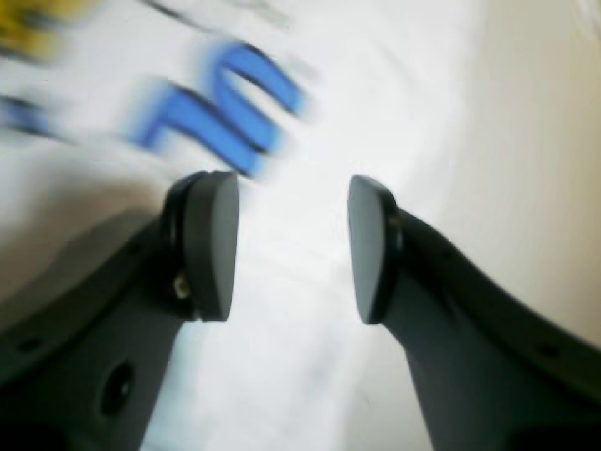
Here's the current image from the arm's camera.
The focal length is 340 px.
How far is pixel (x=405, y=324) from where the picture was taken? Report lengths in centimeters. 8.5 cm
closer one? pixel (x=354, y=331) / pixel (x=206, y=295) pixel (x=206, y=295)
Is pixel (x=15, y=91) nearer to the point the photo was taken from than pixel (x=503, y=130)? yes
